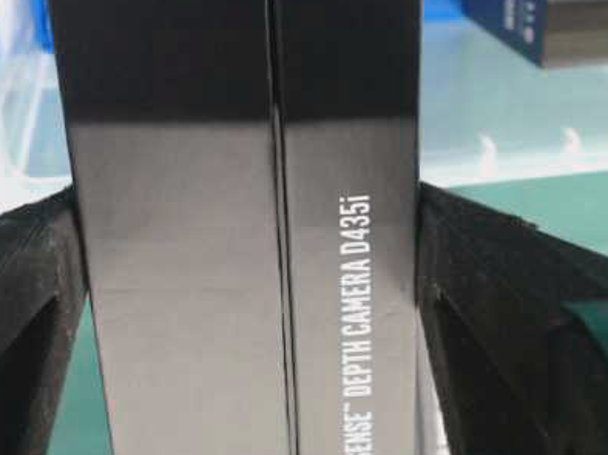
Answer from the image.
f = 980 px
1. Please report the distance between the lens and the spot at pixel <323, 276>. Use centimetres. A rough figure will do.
around 16cm
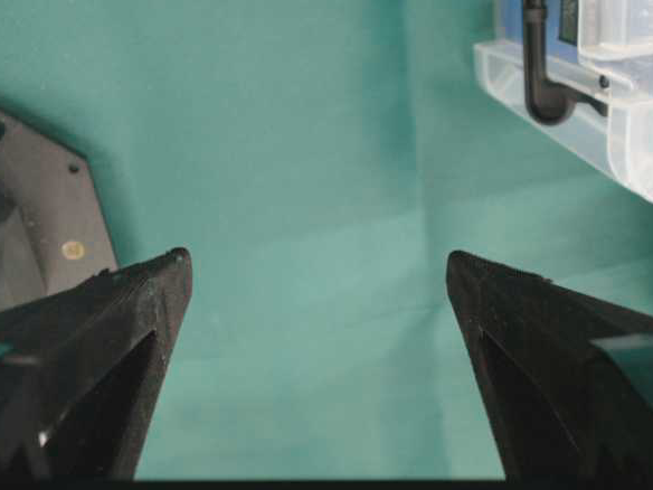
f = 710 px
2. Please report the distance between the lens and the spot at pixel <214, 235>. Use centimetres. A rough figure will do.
around 41cm
